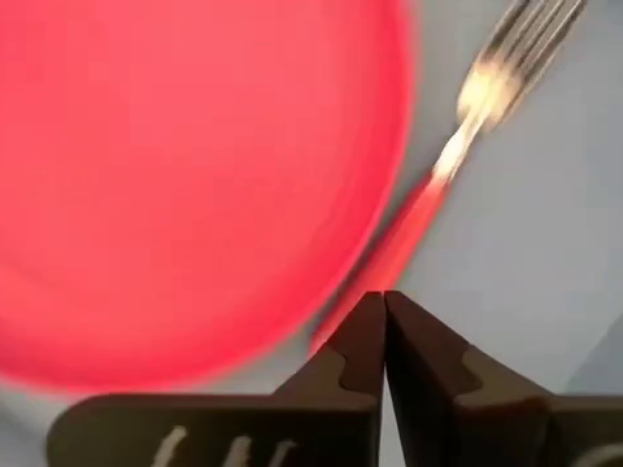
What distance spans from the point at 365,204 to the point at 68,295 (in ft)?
0.440

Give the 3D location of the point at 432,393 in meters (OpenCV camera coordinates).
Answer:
(0.019, 0.025, 0.063)

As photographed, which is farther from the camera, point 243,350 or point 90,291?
point 90,291

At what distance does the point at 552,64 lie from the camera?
158 millimetres

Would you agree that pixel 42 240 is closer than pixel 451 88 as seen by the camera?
No

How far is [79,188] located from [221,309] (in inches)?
3.13

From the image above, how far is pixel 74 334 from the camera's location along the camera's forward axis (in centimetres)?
18.4

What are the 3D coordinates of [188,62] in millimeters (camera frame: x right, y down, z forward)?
(-50, -70, 176)

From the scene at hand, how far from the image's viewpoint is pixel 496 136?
0.536ft

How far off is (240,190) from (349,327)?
0.355 feet

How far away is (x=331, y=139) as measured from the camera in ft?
0.563

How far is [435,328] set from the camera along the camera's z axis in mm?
80

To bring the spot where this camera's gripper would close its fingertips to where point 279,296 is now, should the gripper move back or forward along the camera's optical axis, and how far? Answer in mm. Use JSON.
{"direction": "forward", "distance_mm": 65}

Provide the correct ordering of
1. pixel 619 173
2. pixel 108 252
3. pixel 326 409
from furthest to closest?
pixel 108 252 → pixel 619 173 → pixel 326 409

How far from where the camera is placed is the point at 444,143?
16.5 centimetres

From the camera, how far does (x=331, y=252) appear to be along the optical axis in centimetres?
16.9

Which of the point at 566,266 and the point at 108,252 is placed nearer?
the point at 566,266

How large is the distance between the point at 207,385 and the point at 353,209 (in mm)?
100

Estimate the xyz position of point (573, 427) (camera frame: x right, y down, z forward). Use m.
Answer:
(0.022, 0.016, 0.034)

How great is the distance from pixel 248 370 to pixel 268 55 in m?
0.133

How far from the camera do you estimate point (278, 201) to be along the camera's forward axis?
0.175 m

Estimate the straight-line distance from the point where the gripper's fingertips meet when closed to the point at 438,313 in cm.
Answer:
7.3

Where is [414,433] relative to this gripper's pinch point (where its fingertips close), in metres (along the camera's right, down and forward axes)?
(0.001, 0.017, -0.033)

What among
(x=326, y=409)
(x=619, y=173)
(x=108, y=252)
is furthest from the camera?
(x=108, y=252)

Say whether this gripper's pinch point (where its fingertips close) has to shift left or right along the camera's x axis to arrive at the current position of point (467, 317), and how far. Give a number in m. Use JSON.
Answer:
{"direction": "right", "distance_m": 0.048}

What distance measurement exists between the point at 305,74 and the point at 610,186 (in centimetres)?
12.9

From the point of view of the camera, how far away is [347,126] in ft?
0.557
